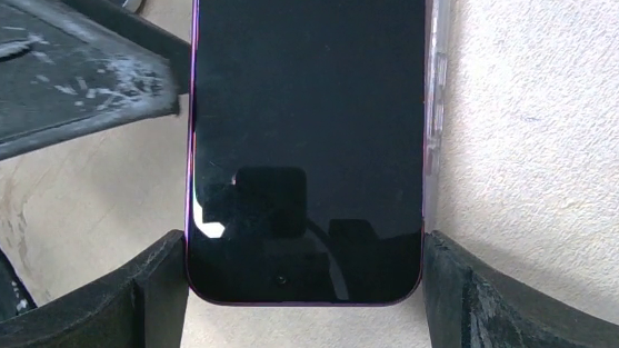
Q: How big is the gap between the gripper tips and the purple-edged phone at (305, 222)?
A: 9 mm
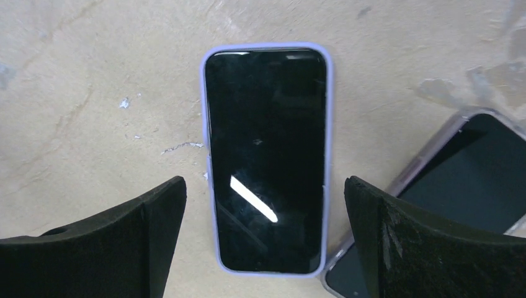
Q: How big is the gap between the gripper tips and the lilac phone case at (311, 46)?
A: 81 mm
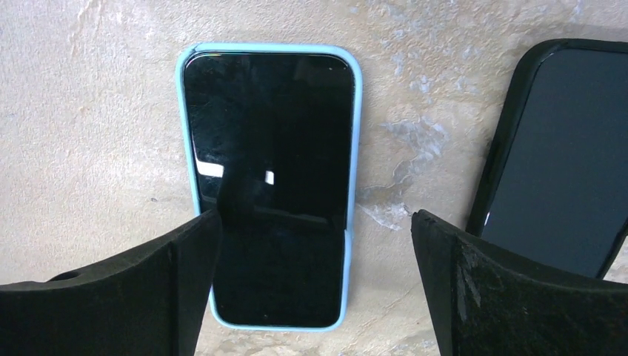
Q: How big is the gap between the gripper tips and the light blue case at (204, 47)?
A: 84 mm
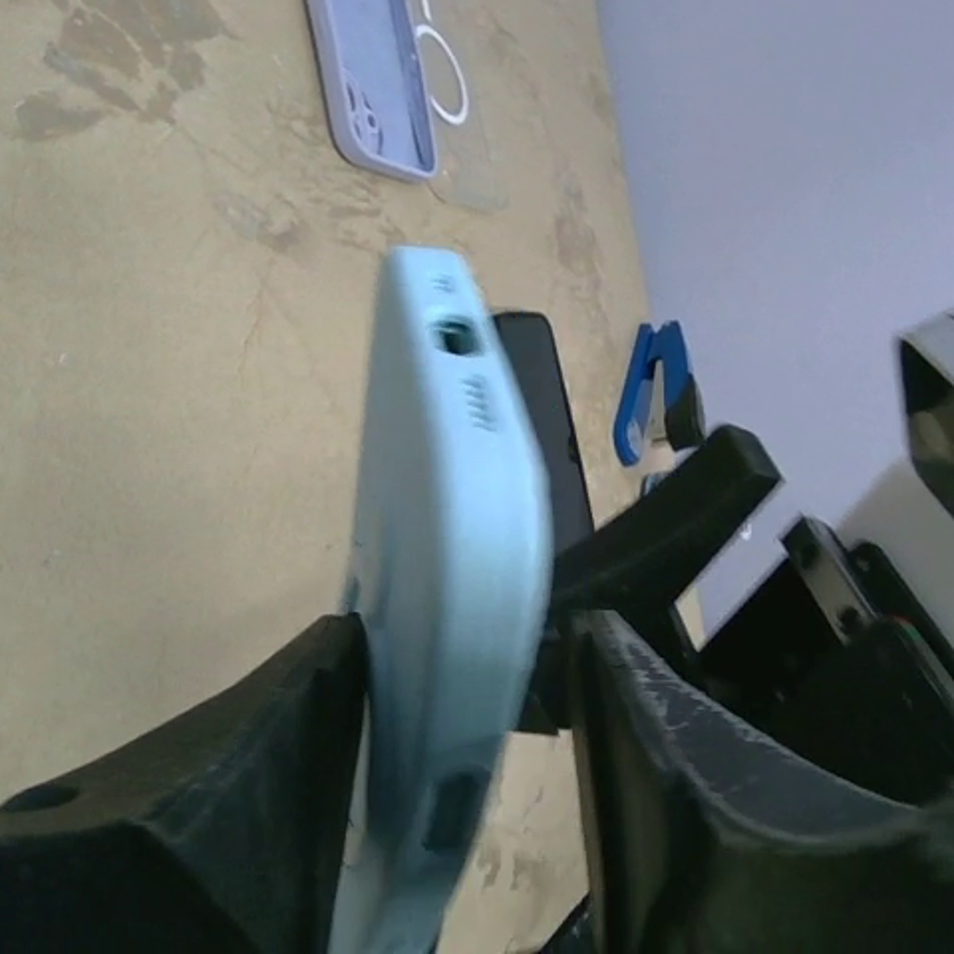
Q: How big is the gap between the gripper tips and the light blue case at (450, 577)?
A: 57 mm
